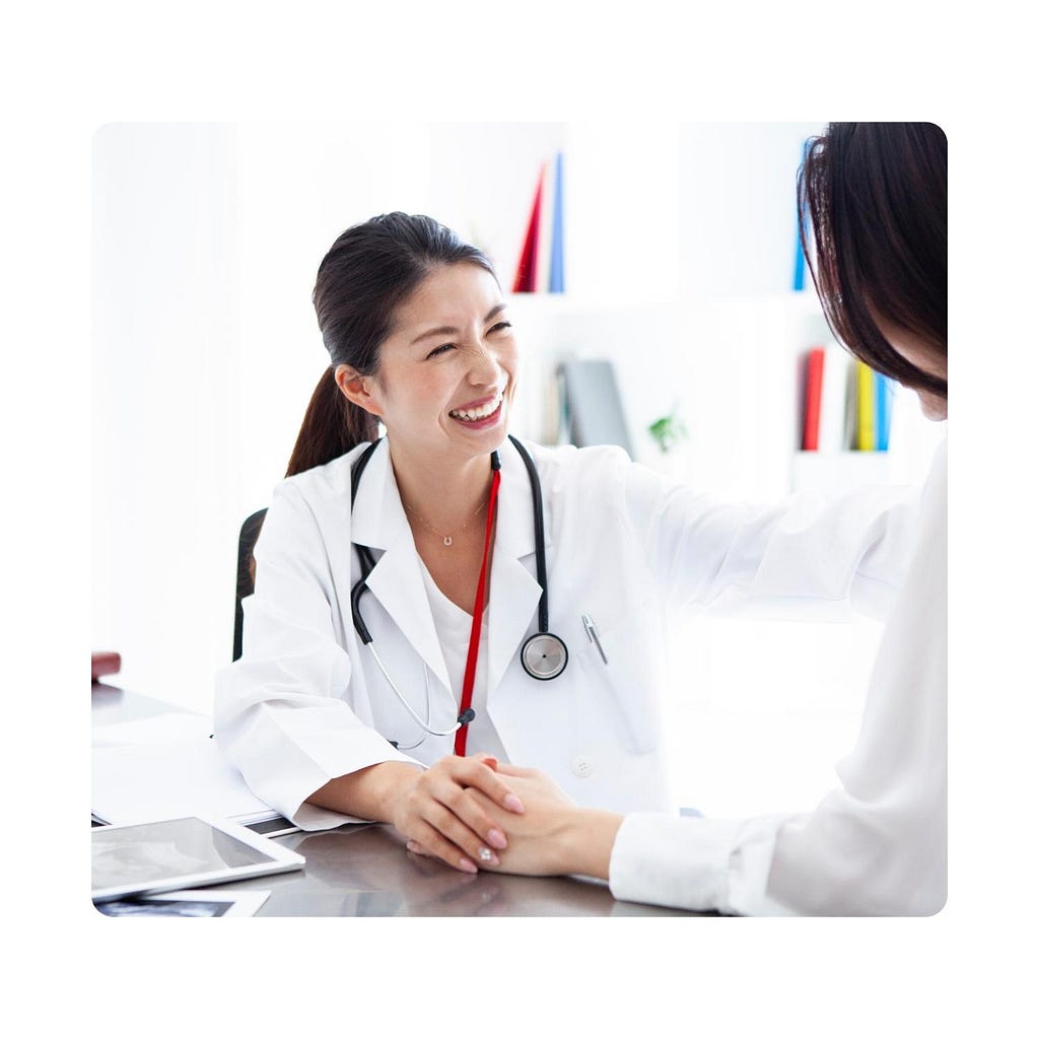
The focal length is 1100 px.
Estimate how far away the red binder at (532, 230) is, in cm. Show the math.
Opposite edges: (546, 168), (518, 294)
True span: about 26.6 cm
Span in the image = sqrt((546 - 518)^2 + (294 - 168)^2) = 129 px
Distance from the camera = focal length * true span / span in the image = 1100 * 26.6 / 129 = 226.8 cm
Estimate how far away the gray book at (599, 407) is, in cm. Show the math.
Opposite edges: (560, 362), (631, 455)
True span: about 25.1 cm
Span in the image = sqrt((631 - 560)^2 + (455 - 362)^2) = 117 px
Distance from the camera = focal length * true span / span in the image = 1100 * 25.1 / 117 = 236.0 cm
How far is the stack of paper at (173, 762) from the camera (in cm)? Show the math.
Opposite edges: (92, 811), (277, 814)
True span: about 20.3 cm
Span in the image = sqrt((277 - 92)^2 + (814 - 811)^2) = 185 px
Distance from the camera = focal length * true span / span in the image = 1100 * 20.3 / 185 = 120.7 cm
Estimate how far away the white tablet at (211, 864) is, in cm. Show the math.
Opposite edges: (91, 887), (304, 857)
True span: about 18.2 cm
Span in the image = sqrt((304 - 91)^2 + (887 - 857)^2) = 215 px
Distance from the camera = focal length * true span / span in the image = 1100 * 18.2 / 215 = 93.1 cm
